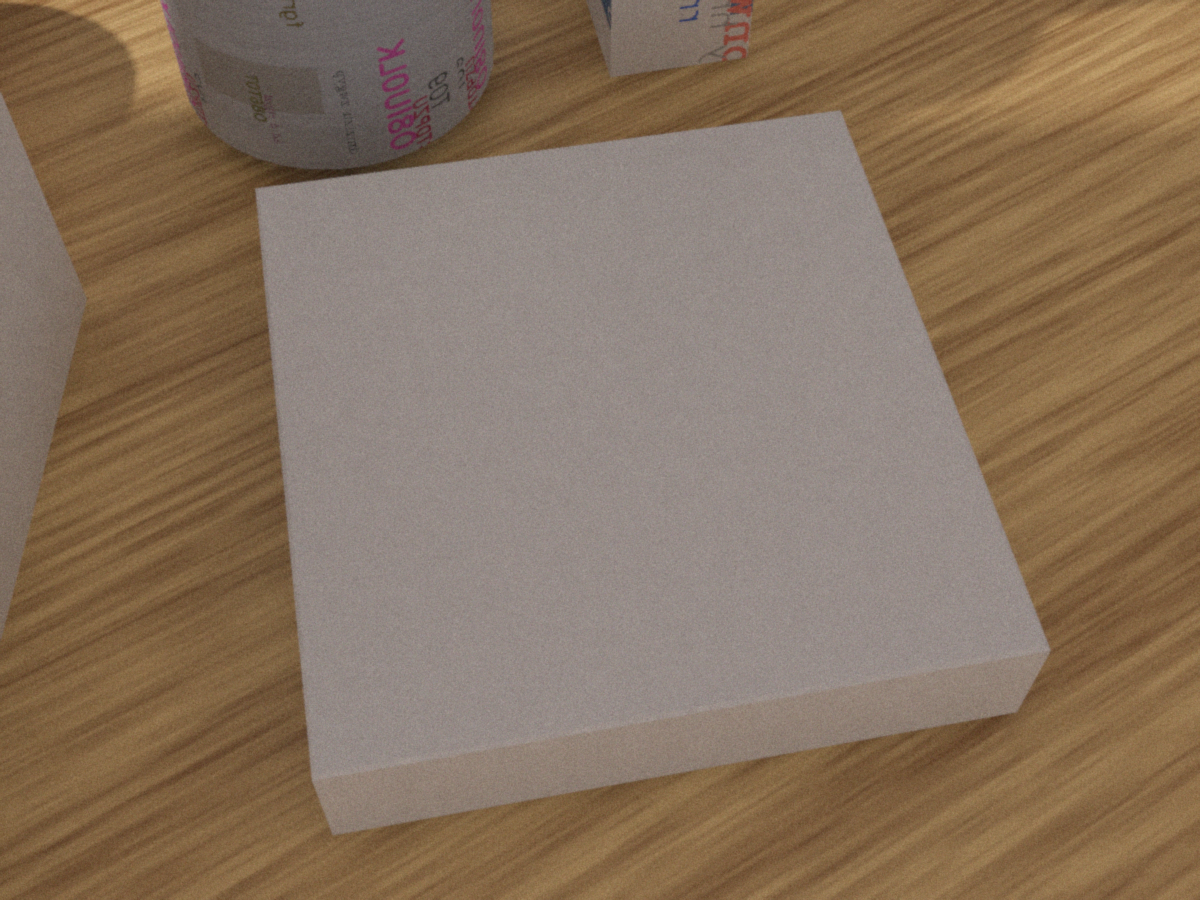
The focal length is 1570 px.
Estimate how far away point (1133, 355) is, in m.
0.35
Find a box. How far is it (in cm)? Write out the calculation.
Pixel: (620, 472)
Opposite edges: (287, 513), (950, 393)
Size in the image = sqrt((950 - 287)^2 + (513 - 393)^2) = 674 px
Physical size: about 13.1 cm
Distance = focal length * physical size / size in the image = 1570 * 13.1 / 674 = 30.5 cm
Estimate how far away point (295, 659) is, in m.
0.31
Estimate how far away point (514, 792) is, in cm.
28.7
